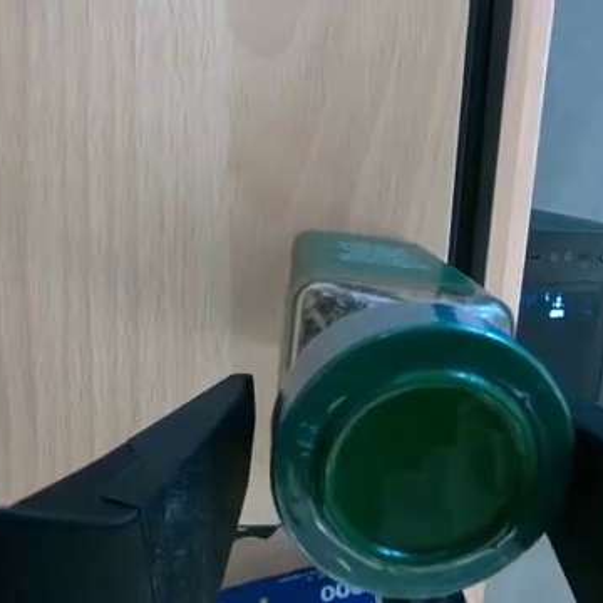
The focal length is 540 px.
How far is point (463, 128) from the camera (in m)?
0.177
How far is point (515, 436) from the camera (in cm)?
7.6
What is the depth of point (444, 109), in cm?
16.4
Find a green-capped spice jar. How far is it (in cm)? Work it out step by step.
Location: (424, 439)
Edges: (280, 406), (572, 437)
Size in the image = √((572 − 280)² + (437 − 406)²) = 294 px
Actual size ≈ 4.2 cm
Depth = focal length × actual size ÷ size in the image = 540 × 4.2 ÷ 294 = 7.7 cm
